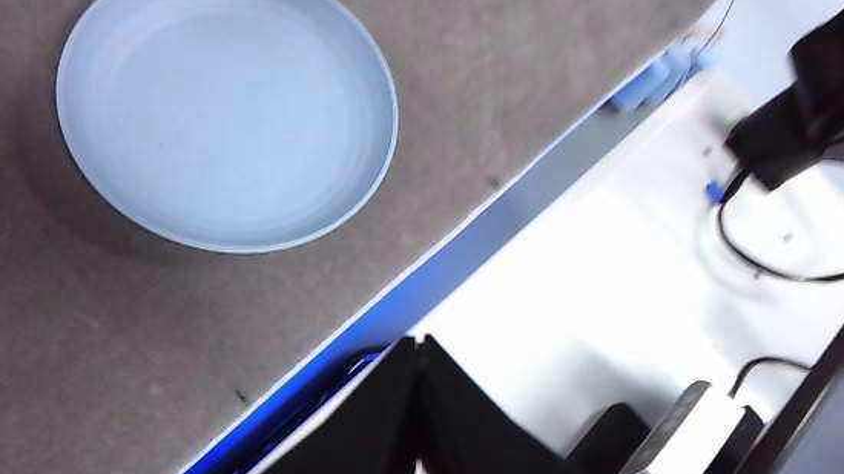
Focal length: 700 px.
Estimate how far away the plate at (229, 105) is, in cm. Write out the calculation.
Real size ~ 19.7 cm
Edges: (57, 105), (396, 105)
Apparent size = 396 - 57 = 339 px
Depth = focal length * real size / apparent size = 700 * 19.7 / 339 = 40.7 cm
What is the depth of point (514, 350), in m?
0.458
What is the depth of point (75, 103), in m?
0.395
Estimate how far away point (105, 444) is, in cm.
35.4
